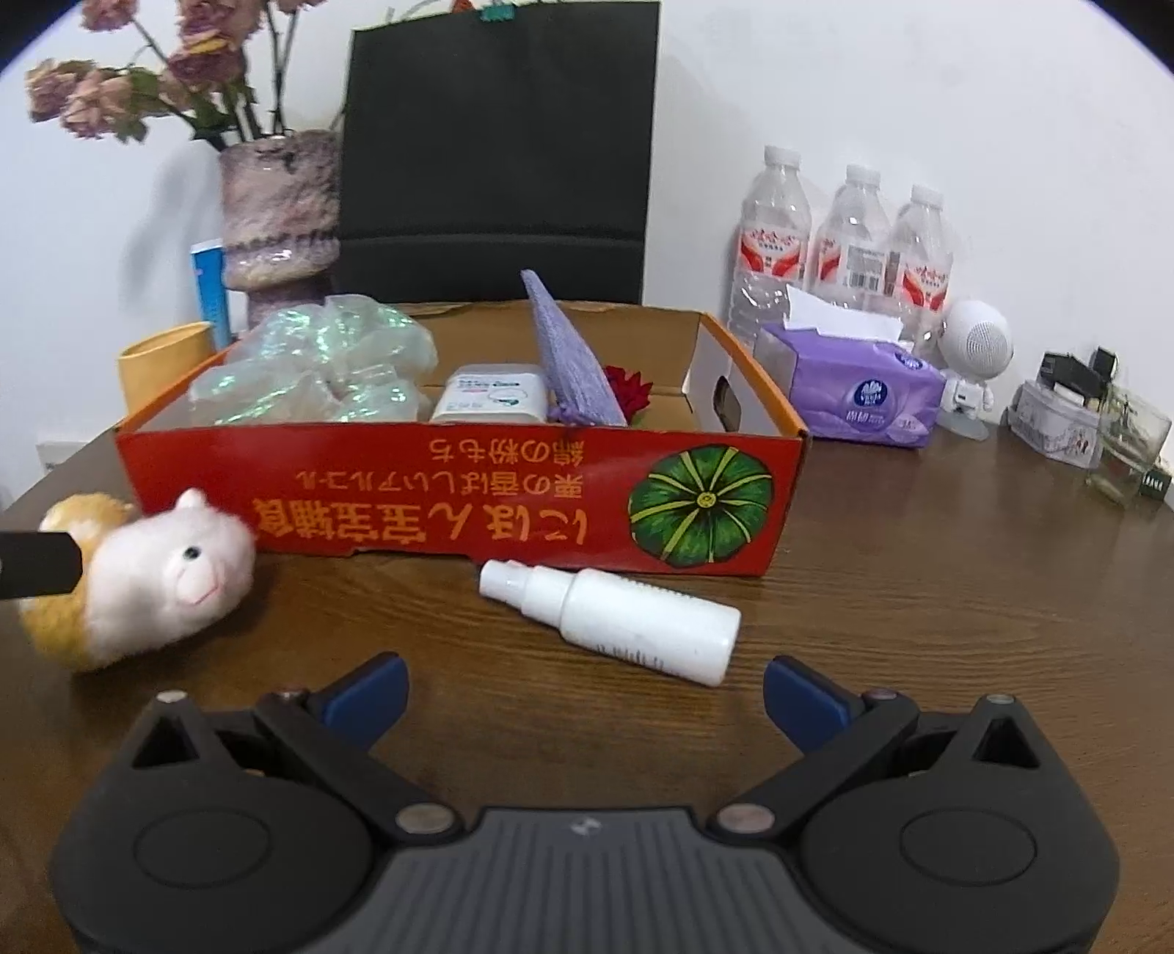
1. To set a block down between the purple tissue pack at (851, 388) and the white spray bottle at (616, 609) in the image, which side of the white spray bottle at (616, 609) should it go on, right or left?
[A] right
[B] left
[A] right
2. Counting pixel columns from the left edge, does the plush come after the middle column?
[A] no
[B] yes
[A] no
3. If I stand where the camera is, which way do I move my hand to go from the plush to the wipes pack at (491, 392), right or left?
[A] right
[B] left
[A] right
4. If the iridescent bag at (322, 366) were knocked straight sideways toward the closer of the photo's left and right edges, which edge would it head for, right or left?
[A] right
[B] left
[B] left
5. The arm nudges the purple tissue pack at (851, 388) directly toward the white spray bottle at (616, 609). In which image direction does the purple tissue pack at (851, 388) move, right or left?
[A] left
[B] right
[A] left
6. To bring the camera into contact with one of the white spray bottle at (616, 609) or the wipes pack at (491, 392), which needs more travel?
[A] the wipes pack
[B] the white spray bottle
[A] the wipes pack
